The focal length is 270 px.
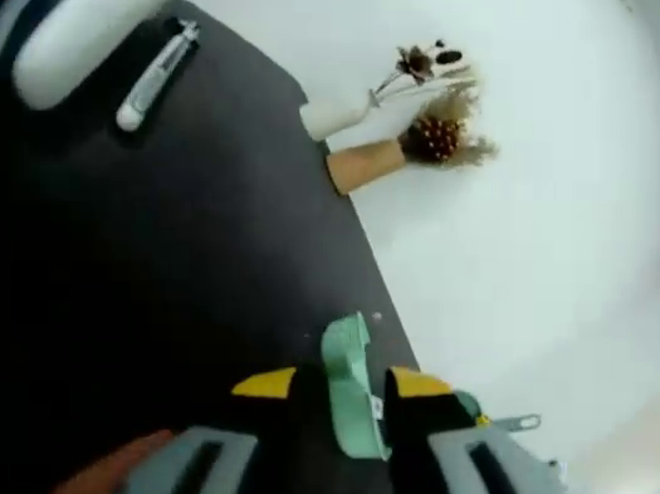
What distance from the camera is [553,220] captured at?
1.856 ft

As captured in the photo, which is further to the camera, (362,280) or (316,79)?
(316,79)

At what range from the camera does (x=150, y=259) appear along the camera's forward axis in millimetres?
84

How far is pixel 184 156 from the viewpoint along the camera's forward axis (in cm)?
11.8

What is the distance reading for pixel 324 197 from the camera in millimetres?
386

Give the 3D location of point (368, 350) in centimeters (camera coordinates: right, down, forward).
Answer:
(4.9, 13.2, 31.8)

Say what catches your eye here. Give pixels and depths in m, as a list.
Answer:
- dark counter (182, 255): 0.101 m

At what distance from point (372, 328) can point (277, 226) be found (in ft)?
0.816

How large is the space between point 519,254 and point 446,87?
0.508 m

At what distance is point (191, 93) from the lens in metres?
0.132

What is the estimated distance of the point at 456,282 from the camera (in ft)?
2.254

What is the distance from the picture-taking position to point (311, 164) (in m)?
0.373

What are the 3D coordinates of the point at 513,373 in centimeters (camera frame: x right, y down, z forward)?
(72.6, 51.6, 78.0)

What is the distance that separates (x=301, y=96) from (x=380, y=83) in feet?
0.625

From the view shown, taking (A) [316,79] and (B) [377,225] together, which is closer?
(A) [316,79]

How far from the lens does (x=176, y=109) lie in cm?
11.6

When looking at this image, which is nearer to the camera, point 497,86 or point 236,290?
point 236,290

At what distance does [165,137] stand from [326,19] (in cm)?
62.2
